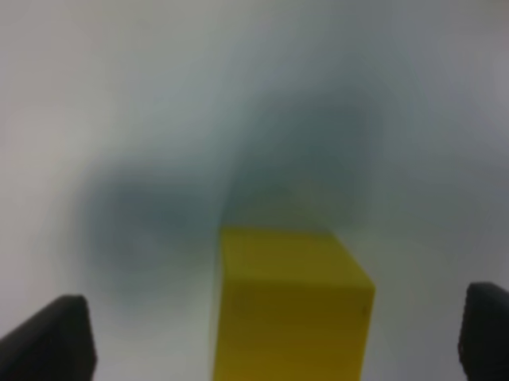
In gripper coordinates, the offset from the fingertips to the yellow cube at (x=291, y=305) is 6 millimeters right, 4 millimeters up and 3 millimeters back.
